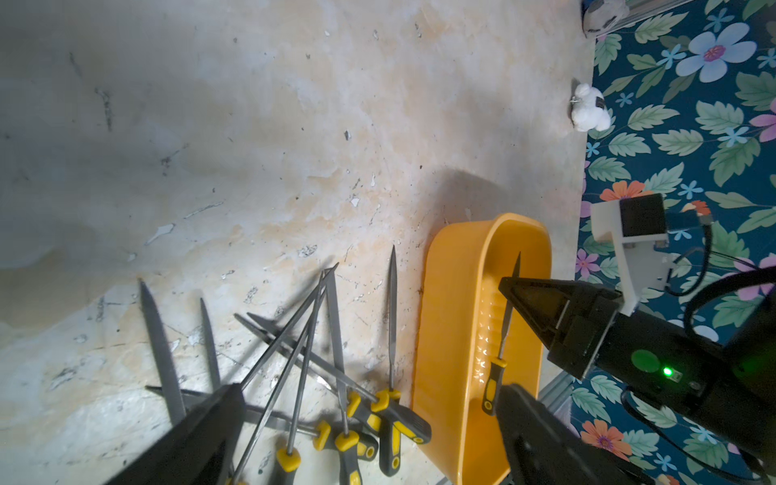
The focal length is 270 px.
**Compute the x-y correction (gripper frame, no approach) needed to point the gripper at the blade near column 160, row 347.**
left: 11.3 centimeters; down: 2.2 centimeters

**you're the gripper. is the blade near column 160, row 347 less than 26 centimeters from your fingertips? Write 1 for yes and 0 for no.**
1

